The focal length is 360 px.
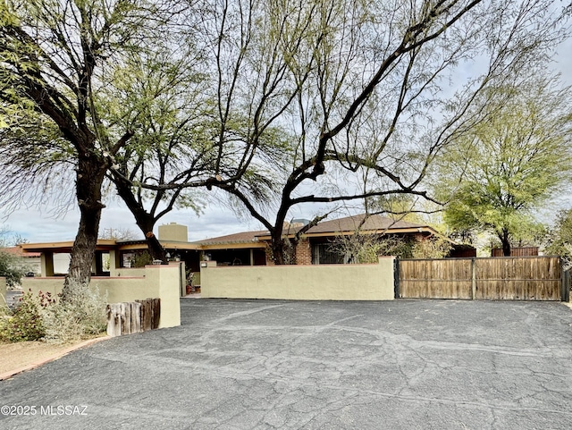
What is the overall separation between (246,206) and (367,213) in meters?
4.81

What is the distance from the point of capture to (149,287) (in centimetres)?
864

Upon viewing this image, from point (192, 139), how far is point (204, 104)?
1.23 meters

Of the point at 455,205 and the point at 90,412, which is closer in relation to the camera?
the point at 90,412

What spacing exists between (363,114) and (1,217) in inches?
436

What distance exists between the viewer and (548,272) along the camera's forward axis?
11.0 meters

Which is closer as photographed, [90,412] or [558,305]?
[90,412]

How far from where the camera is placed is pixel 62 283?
464 inches

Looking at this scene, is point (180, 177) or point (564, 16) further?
point (180, 177)

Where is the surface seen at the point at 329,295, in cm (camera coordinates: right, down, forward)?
(157, 291, 1305)

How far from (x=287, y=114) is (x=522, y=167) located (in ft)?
37.0

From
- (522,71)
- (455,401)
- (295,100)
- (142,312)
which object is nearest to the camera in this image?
(455,401)

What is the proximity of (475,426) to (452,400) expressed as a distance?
570mm

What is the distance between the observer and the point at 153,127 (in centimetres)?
1041

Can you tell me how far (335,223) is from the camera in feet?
62.6

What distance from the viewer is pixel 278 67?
9383 millimetres

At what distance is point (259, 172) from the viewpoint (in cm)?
1431

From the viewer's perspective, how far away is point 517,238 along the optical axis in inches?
648

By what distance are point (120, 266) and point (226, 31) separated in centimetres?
1613

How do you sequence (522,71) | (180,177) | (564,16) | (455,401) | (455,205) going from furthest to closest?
(455,205), (180,177), (522,71), (564,16), (455,401)

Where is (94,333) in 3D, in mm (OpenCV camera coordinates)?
(-3926, 2434, 7395)

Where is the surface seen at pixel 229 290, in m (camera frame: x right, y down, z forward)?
(-2.35, 3.14, 14.92)

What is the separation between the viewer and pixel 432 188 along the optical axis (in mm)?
13969
